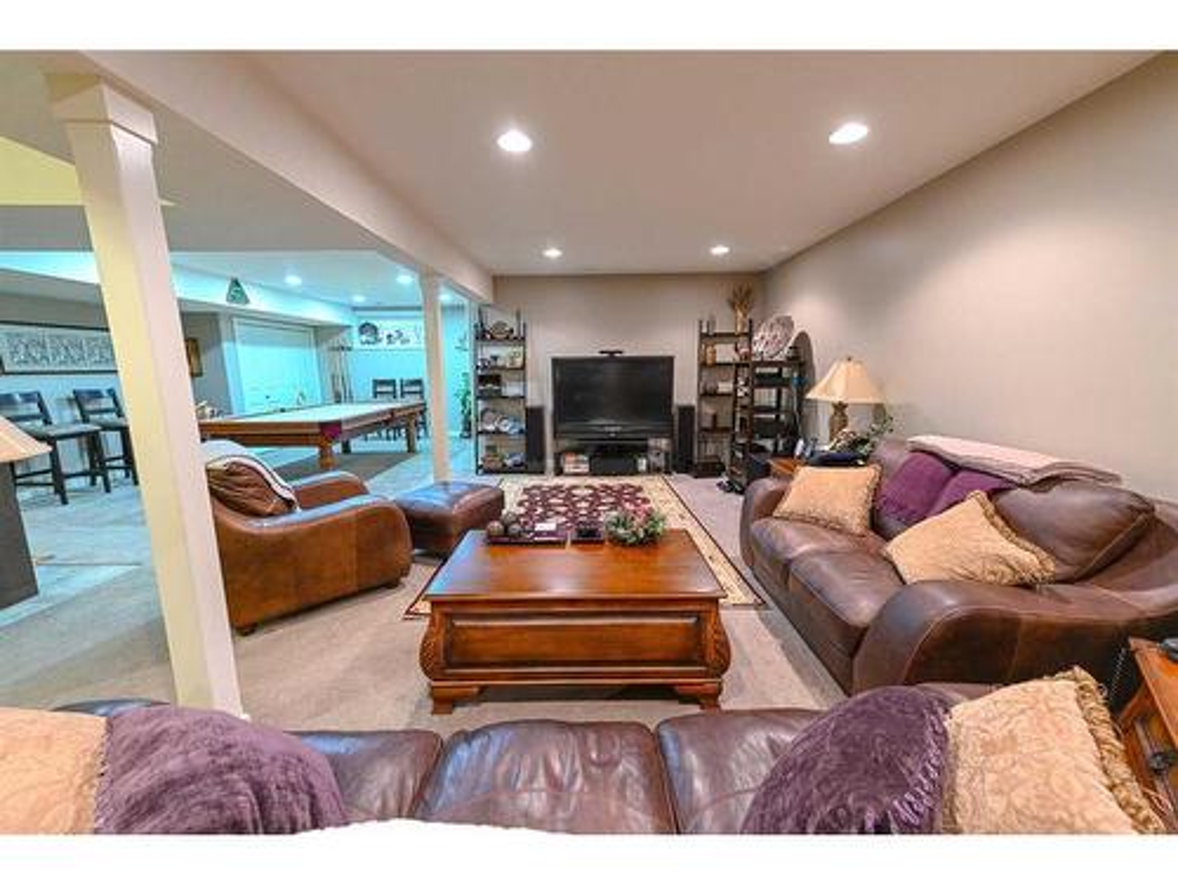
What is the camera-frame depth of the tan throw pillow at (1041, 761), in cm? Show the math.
Opposite edges: (943, 825), (1167, 826)
Actual size across the line of sight: about 28.8 cm
Apparent size = sqrt((1167 - 943)^2 + (826 - 825)^2) = 224 px
Focal length: about 470 px
Depth = focal length * actual size / apparent size = 470 * 28.8 / 224 = 60.4 cm
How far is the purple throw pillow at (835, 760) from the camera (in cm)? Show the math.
Opposite edges: (752, 798), (944, 798)
Actual size across the line of sight: about 27.5 cm
Apparent size = 944 - 752 = 192 px
Depth = focal length * actual size / apparent size = 470 * 27.5 / 192 = 67.3 cm
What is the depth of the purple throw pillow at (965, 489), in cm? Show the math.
Opposite edges: (930, 510), (1011, 485)
Actual size across the line of sight: about 37.3 cm
Apparent size = sqrt((1011 - 930)^2 + (510 - 485)^2) = 85 px
Depth = focal length * actual size / apparent size = 470 * 37.3 / 85 = 206.2 cm
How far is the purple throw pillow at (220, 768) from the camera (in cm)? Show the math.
Opposite edges: (97, 796), (342, 798)
Actual size across the line of sight: about 33.2 cm
Apparent size = sqrt((342 - 97)^2 + (798 - 796)^2) = 245 px
Depth = focal length * actual size / apparent size = 470 * 33.2 / 245 = 63.7 cm
